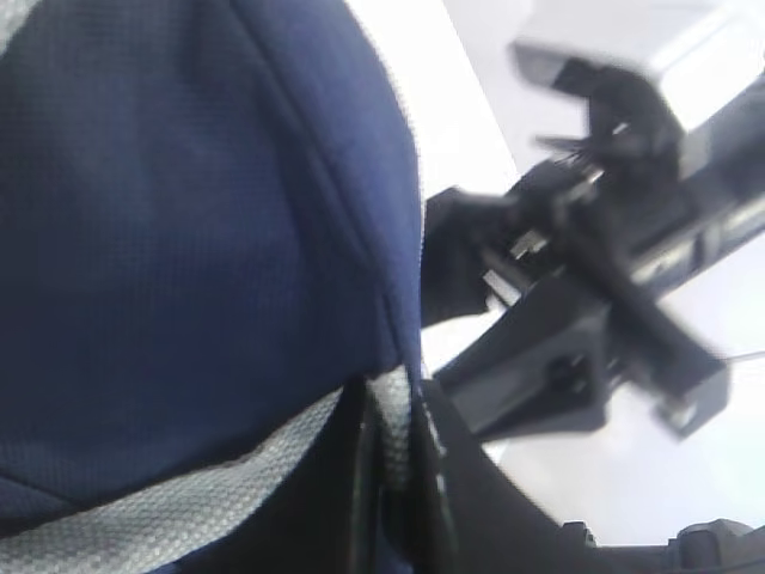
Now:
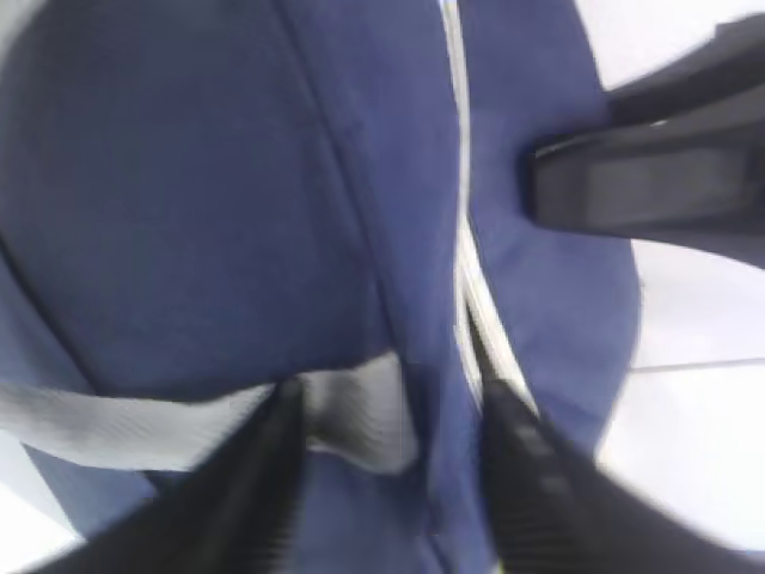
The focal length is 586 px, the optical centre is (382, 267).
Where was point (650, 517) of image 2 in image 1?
on the gripper
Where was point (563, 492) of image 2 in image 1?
on the gripper
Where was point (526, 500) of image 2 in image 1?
on the gripper
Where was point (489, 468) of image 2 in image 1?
on the gripper
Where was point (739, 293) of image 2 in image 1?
[705, 299]
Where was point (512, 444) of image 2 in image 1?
on the gripper
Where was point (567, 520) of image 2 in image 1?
on the gripper
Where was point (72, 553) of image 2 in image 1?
on the gripper
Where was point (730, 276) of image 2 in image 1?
[697, 285]
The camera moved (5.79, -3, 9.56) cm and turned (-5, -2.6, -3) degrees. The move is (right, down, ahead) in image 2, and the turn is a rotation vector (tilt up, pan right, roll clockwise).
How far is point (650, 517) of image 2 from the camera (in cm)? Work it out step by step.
Match in image 1: it moves with the camera, so can't triangulate
Estimated depth ≈ 7.2 cm
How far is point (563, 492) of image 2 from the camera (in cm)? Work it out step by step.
Match in image 1: it moves with the camera, so can't triangulate
Estimated depth ≈ 7.8 cm
